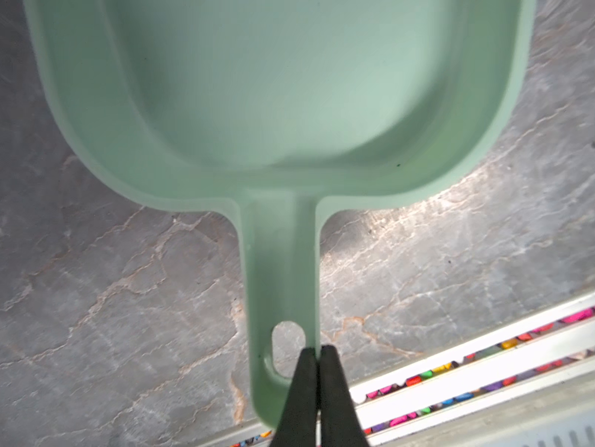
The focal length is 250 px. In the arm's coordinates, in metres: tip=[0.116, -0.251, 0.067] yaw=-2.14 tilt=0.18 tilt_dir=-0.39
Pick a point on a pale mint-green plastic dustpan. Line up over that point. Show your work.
Pale mint-green plastic dustpan: at (275, 114)
Spot straight below the gripper: (310, 355)
Offset right in the image ≈ -0.017 m
Offset up in the image ≈ 0.086 m
Image right, in the arm's axes = (cos(yaw), sin(yaw)) = (cos(-2.14), sin(-2.14)) = (-0.539, -0.842)
Image up, in the arm's axes = (-sin(yaw), cos(yaw)) = (0.842, -0.539)
Move = offset right × image right + offset up × image up = -0.017 × (-0.539, -0.842) + 0.086 × (0.842, -0.539) = (0.082, -0.032) m
New position = tip + move = (0.116, -0.251) + (0.082, -0.032) = (0.198, -0.283) m
Length of the move = √(0.082² + (-0.032)²) = 0.088 m
Lined up to begin with (within 0.02 m)? 0.088 ≥ 0.02, so no
